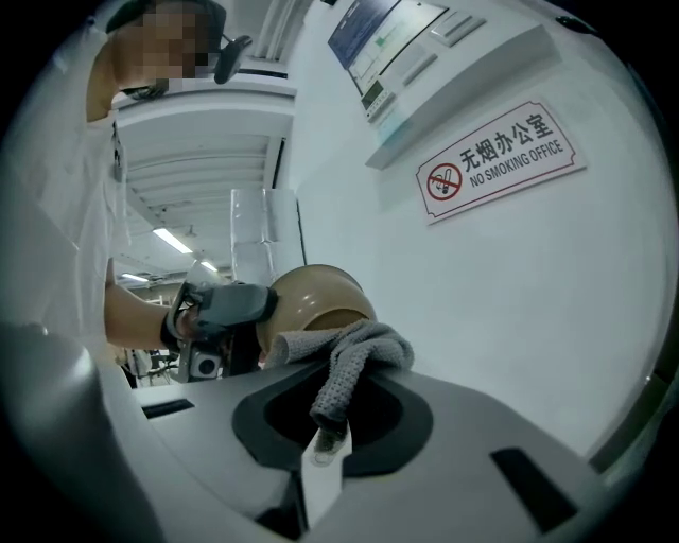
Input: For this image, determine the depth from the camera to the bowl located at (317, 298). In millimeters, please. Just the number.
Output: 108
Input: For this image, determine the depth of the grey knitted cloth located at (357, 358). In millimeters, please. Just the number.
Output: 81
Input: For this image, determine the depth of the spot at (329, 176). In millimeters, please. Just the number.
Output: 549
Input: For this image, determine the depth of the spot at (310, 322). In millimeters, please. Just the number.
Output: 98
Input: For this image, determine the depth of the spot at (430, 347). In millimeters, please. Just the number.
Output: 278
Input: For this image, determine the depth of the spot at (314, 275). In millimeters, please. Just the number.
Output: 117
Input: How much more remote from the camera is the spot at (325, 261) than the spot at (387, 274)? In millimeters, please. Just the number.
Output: 281
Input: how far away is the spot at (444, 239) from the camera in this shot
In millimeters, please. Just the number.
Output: 241
